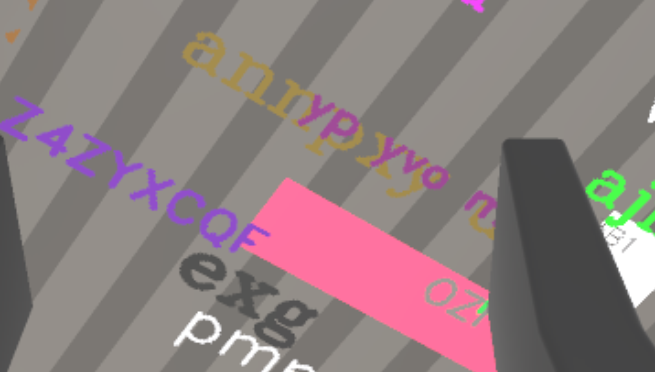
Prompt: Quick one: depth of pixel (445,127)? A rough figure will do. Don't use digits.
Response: seventeen centimetres

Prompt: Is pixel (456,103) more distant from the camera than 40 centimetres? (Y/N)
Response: N

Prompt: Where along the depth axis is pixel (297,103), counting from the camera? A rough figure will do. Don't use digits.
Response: seventeen centimetres

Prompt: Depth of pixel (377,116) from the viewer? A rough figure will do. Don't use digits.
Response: seventeen centimetres

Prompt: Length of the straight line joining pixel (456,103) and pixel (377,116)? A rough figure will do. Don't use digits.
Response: one centimetre

